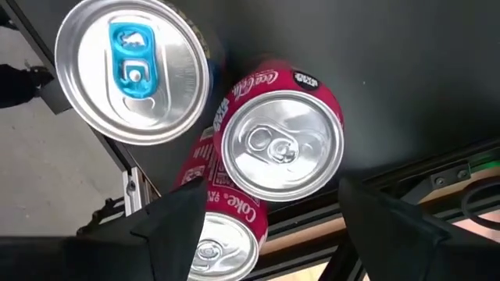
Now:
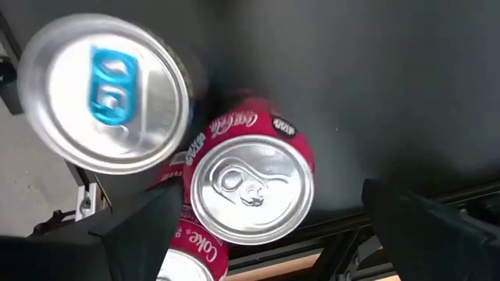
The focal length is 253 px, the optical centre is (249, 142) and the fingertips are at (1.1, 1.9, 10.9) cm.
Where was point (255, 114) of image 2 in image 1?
[275, 71]
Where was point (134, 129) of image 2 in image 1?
[161, 100]
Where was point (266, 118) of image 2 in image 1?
[287, 73]
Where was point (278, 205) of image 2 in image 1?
[309, 159]
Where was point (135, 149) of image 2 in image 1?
[164, 119]
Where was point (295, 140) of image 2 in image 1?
[319, 92]
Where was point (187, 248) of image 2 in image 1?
[227, 211]
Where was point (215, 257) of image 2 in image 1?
[254, 217]
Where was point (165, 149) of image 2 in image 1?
[192, 115]
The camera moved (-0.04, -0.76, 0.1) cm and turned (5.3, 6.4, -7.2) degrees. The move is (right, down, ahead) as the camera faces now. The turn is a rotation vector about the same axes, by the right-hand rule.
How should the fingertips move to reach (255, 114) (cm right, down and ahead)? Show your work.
Same point in image 1: (275, 71)
Lens distortion: small
Without the rotation = (275, 71) rotated by (-5.3, -6.4, 7.2) degrees = (253, 98)
Parallax in y = 98 - 114 = -16 px
Pixels from centre = 98 - 142 = -44 px
Depth = (focal length * move down - pixels from centre * move ahead) / parallax = (253 * (-0.76) - (-44) * 0.1) / (-16) = (-192.28 - (-4.4)) / (-16) = -187.88 / (-16) = 11.7 cm
Right of the camera = (x - centre x) * depth / focal length = (255 - 249) * 11.7 / 253 = 0.3 cm
Down from the camera = (y - centre y) * depth / focal length = (114 - 142) * 11.7 / 253 = -1.3 cm
From the fingertips = (right, down, depth) - fingertips = (0.3, -1.3, 11.7) - (1.1, 1.9, 10.9) = (-0.8, -3.2, 0.8) cm
Between the fingers? no
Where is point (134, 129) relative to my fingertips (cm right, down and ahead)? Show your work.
Same point in image 1: (161, 100)
Lens distortion: small, but the parallax is too slight for a reliable depth
Depth by eye: about 9.2 cm
Right of the camera = (x - centre x) * depth / focal length = (134 - 249) * 9.2 / 253 = -4.2 cm
Down from the camera = (y - centre y) * depth / focal length = (129 - 142) * 9.2 / 253 = -0.5 cm
From the fingertips = (right, down, depth) - fingertips = (-4.2, -0.5, 9.2) - (1.1, 1.9, 10.9) = (-5.3, -2.4, -1.7) cm
Between the fingers? no
